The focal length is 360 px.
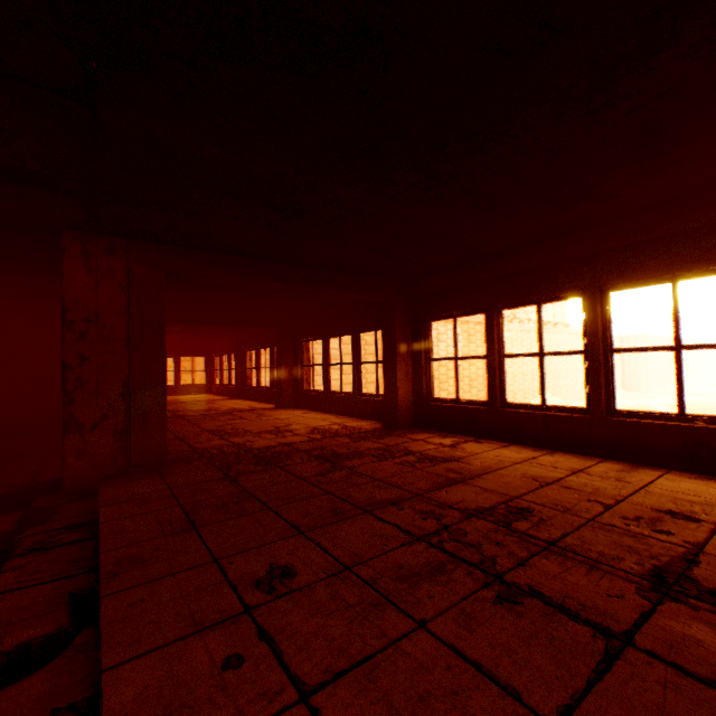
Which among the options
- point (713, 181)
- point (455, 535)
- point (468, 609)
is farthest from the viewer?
point (713, 181)

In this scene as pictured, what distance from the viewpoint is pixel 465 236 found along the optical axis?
170 inches

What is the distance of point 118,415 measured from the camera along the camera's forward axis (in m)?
3.99

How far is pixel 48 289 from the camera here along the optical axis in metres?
6.34

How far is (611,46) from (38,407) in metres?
9.93

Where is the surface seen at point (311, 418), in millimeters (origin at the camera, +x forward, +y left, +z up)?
(7992, 1036, -1361)

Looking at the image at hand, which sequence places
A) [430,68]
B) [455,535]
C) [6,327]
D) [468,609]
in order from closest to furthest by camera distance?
[468,609] < [430,68] < [455,535] < [6,327]

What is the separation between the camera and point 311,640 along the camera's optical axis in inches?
57.2

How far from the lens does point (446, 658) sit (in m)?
1.35

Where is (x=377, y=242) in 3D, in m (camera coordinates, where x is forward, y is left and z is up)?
(4.43, -0.24, 1.43)

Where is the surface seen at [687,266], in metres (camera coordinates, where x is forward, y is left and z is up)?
(3.60, -3.31, 0.92)

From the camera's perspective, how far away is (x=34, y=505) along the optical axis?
3389mm

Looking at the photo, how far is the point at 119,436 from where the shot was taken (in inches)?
157

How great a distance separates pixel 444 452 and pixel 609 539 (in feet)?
7.83

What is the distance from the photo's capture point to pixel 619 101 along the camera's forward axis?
214 cm

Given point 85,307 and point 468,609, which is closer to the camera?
point 468,609

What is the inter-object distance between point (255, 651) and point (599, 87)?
10.7 feet

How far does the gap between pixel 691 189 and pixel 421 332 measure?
395 cm

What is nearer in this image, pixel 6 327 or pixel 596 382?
pixel 596 382

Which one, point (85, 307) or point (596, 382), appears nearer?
point (85, 307)

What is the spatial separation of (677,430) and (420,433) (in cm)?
321

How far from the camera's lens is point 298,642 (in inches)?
56.8

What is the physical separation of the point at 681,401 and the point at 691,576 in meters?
2.60
